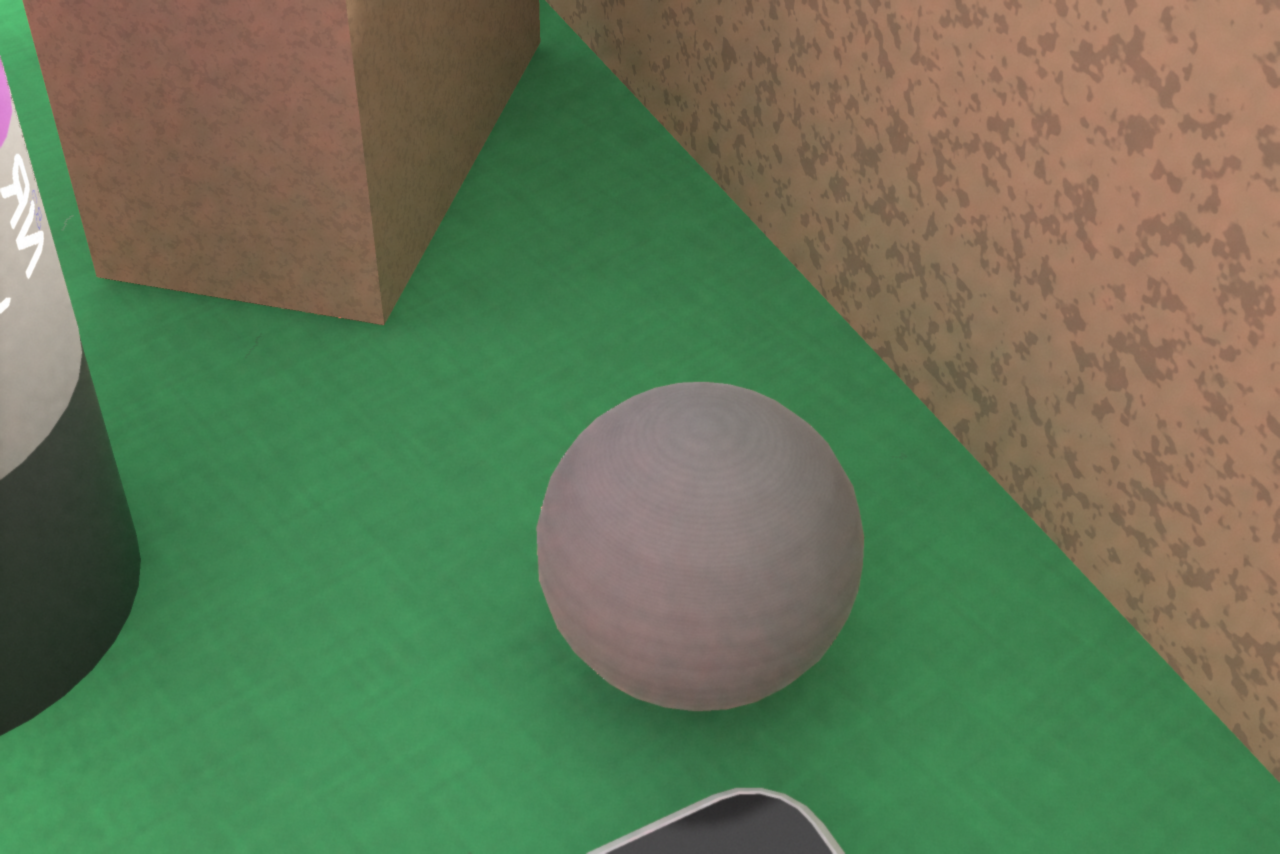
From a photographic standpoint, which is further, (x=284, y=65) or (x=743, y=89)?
(x=743, y=89)

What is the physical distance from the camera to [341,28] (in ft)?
0.781

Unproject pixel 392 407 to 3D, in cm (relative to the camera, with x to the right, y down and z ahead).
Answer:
(-4.0, -0.3, 26.3)

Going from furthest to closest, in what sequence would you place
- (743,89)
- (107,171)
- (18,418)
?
1. (743,89)
2. (107,171)
3. (18,418)

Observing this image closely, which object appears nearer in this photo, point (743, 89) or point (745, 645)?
point (745, 645)

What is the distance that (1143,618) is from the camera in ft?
0.750

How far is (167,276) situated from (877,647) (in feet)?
0.457

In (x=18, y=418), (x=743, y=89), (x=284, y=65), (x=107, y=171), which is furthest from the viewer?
(x=743, y=89)

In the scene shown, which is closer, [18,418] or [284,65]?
[18,418]

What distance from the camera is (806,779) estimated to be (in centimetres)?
21.1

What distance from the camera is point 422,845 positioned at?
20.3 cm

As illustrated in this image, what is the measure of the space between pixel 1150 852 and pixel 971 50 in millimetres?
110

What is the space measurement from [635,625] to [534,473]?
6.2 centimetres

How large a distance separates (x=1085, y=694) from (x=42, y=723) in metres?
0.141

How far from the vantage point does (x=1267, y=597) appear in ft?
0.667

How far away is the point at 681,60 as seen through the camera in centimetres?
30.8

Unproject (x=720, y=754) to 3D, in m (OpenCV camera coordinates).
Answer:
(0.011, 0.043, 0.214)

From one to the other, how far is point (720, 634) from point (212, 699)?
73 millimetres

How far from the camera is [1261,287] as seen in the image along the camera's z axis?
18.8 cm

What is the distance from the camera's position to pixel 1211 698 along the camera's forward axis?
0.722 ft

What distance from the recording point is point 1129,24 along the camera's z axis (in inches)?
7.65

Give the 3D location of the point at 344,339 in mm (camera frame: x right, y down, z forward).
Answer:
(-50, -15, 275)

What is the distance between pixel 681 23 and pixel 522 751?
5.92 inches
